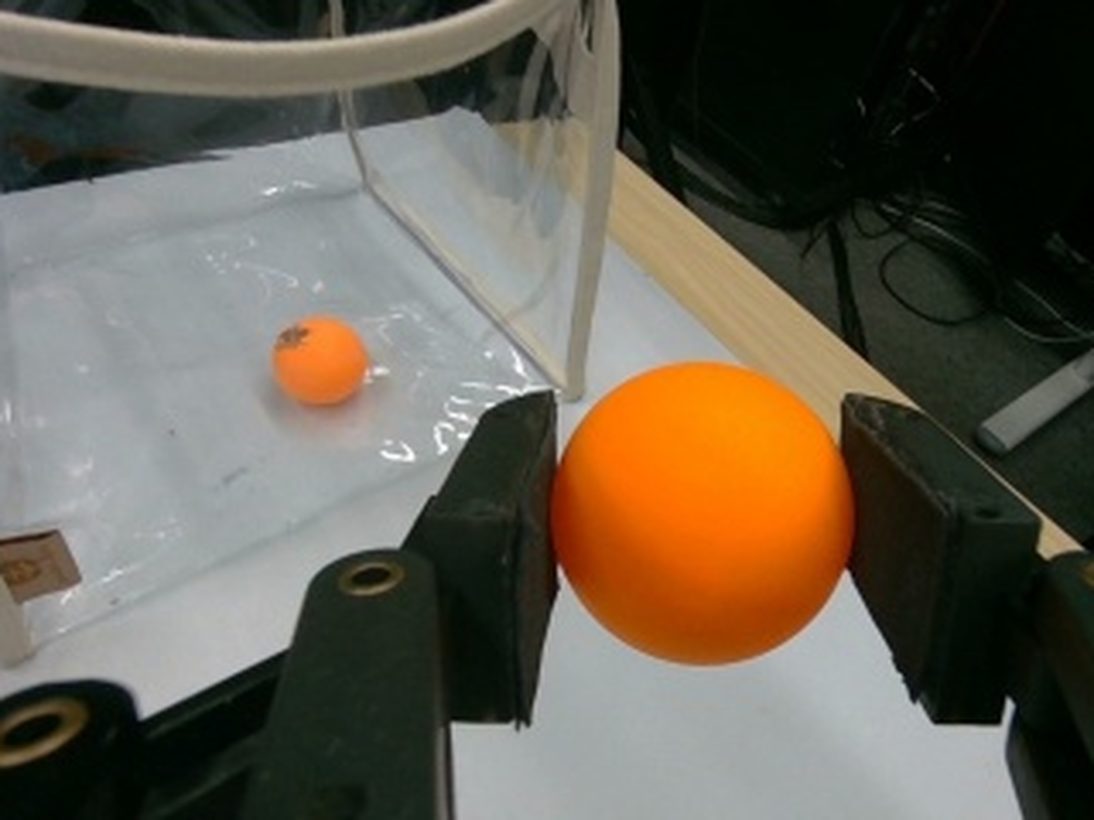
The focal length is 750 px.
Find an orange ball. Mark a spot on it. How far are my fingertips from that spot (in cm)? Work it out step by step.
Where the fingertips would meet: pixel (696, 452), depth: about 11.2 cm
Orange ball: pixel (319, 353), depth: about 32.5 cm
Ahead = object depth - fingertip depth = 32.5 - 11.2 = 21.3 cm
Right of the fingertips: about -14.8 cm
Down from the fingertips: about -3.1 cm
Distance = sqrt(ahead^2 + right^2 + down^2) = sqrt(21.3^2 + (-14.8)^2 + (-3.1)^2) = 26.1 cm
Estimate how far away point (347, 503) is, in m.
0.318
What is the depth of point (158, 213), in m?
0.403
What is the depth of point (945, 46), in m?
1.691
